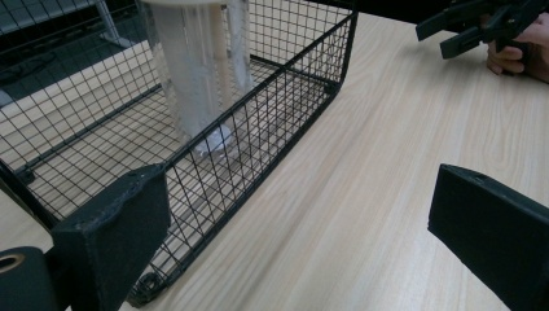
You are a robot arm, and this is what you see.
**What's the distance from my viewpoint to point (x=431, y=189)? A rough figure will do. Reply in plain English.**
26 cm.

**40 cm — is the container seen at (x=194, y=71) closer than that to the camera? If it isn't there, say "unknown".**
yes

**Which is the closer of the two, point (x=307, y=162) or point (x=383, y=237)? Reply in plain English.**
Point (x=383, y=237) is closer to the camera.

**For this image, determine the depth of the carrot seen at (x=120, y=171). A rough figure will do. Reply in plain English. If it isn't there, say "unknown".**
unknown

